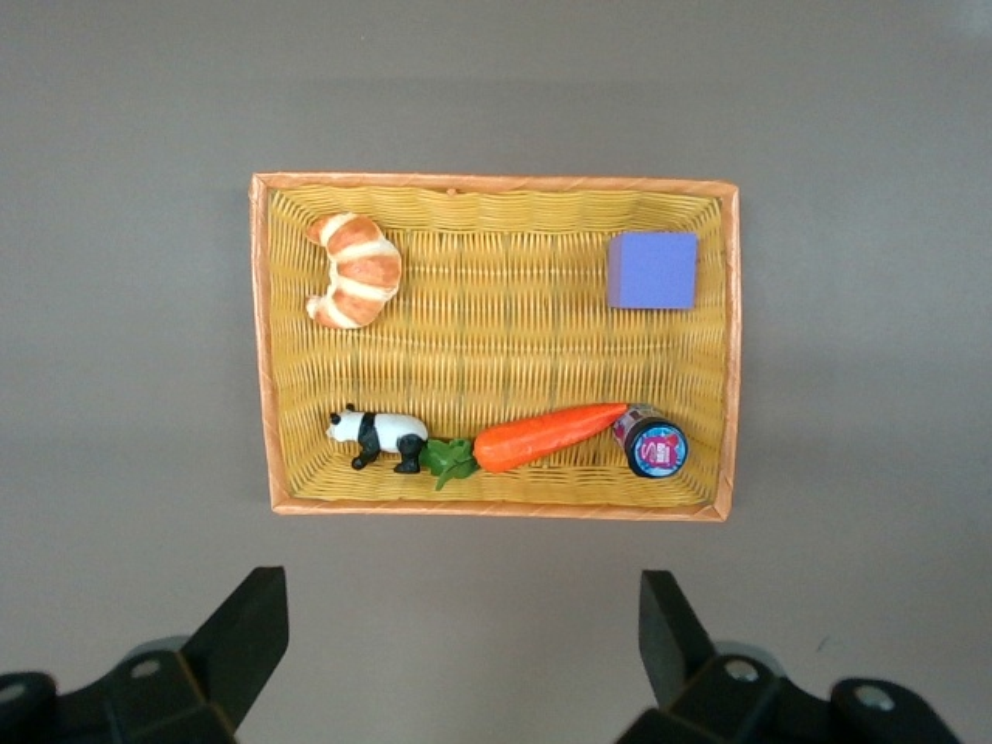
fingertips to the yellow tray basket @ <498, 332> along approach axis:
39.5 cm
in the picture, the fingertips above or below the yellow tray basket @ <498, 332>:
below
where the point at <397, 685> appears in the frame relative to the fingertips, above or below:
below
